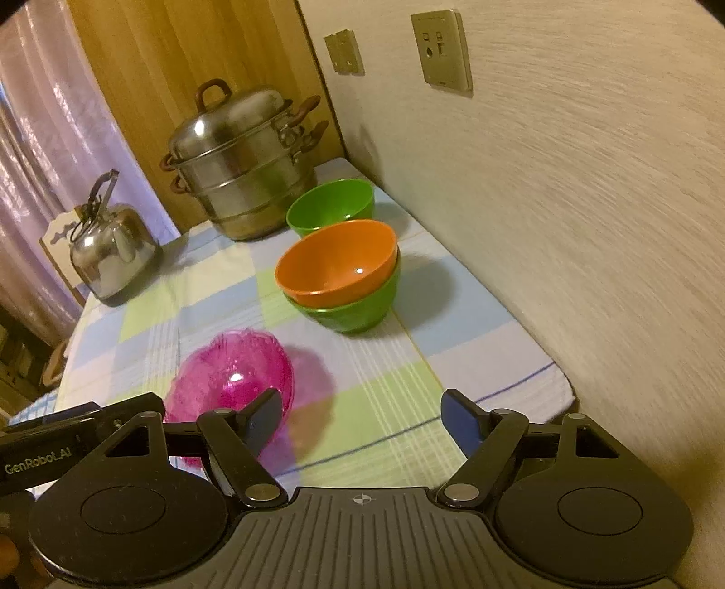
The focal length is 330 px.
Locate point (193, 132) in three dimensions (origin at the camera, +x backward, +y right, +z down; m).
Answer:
(-0.503, -0.303, -0.327)

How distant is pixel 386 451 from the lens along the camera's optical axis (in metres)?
0.32

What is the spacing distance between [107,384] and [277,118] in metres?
0.59

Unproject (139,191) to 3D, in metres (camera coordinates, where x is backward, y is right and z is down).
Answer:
(-1.391, -1.130, -0.616)

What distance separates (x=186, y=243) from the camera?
30.58 inches

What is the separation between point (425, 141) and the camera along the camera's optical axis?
0.40 metres

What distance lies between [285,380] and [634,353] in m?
0.33

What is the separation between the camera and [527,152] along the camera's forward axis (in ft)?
0.76

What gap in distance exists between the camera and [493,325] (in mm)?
380

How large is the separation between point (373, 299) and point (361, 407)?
118 millimetres

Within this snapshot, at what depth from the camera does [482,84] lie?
235mm

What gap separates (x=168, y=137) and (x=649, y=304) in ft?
3.02

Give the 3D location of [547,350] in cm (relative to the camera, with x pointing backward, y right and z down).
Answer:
(-33.5, 20.9, 4.3)

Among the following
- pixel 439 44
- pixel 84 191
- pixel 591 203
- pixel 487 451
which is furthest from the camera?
pixel 84 191

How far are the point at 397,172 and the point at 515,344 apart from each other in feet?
1.23

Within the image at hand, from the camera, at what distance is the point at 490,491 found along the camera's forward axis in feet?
0.19

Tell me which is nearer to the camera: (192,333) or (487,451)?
(487,451)

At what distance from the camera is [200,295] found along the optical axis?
0.60 metres

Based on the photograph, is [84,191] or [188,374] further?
[84,191]

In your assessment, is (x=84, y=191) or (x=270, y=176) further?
(x=84, y=191)

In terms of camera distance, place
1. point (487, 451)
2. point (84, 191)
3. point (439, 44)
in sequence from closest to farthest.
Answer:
point (487, 451) < point (439, 44) < point (84, 191)

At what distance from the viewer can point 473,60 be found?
0.739 feet

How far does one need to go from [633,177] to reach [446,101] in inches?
8.97
